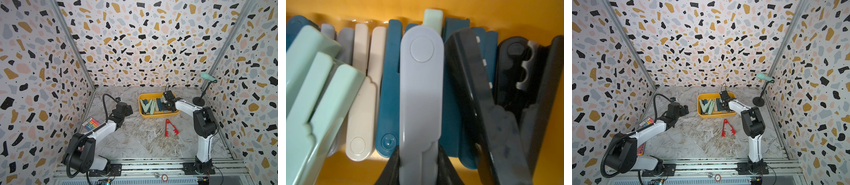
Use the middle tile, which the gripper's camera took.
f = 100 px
For the fingers to line up with the grey pruning pliers near 421,96, the hand should shift 0.1 centimetres right.
As shown by the wrist cam, the gripper reaches the grey pruning pliers near 421,96 in aim by moving up.
